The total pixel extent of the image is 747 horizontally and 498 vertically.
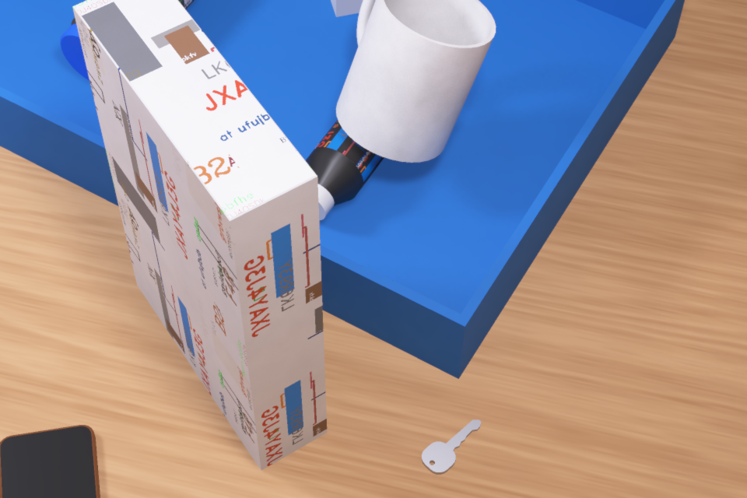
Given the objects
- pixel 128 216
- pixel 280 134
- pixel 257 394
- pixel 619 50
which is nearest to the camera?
pixel 280 134

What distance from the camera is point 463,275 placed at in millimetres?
1113

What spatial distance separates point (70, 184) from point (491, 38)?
1.197ft

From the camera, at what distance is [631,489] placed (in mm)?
1015

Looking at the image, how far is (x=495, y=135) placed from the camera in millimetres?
1193

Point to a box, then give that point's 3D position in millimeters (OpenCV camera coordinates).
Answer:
(213, 218), at (-89, -17, 796)

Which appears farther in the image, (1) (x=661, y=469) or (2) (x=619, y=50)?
(2) (x=619, y=50)

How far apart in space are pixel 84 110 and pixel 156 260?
260 mm

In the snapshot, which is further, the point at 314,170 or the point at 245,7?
the point at 245,7

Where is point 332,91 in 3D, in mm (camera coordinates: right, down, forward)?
(-35, -134, 1218)

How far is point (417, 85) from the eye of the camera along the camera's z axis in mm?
1051

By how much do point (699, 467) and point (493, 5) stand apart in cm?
46.7

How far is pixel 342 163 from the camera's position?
1.115 metres

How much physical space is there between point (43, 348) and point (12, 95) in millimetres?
203

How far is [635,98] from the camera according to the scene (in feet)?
3.992

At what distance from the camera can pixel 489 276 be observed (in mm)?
1027

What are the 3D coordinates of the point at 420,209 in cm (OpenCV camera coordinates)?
(3.8, -3.2, 114.9)

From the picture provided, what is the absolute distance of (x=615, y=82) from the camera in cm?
113.2
